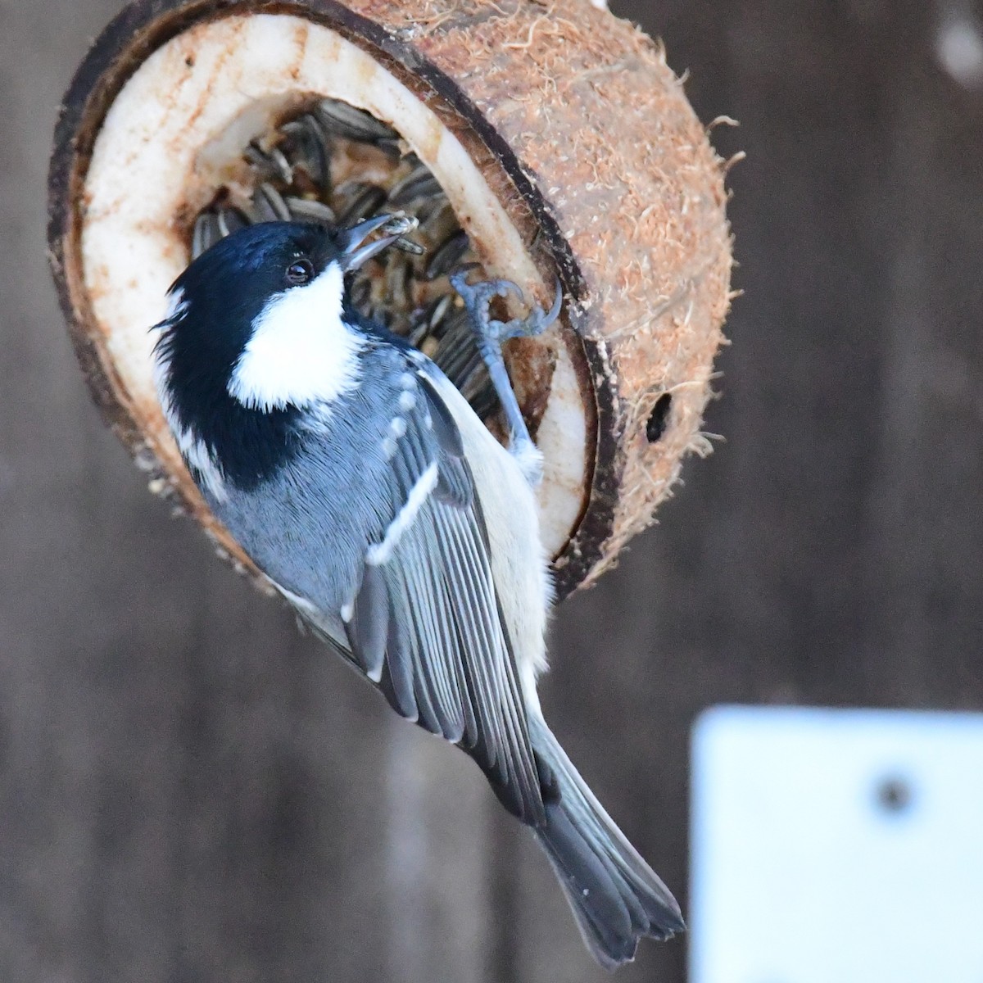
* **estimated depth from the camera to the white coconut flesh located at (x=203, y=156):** 26 cm.
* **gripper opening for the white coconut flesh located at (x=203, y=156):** 7 cm.
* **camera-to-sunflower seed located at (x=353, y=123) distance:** 26 cm.
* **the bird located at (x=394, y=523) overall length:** 11 cm.
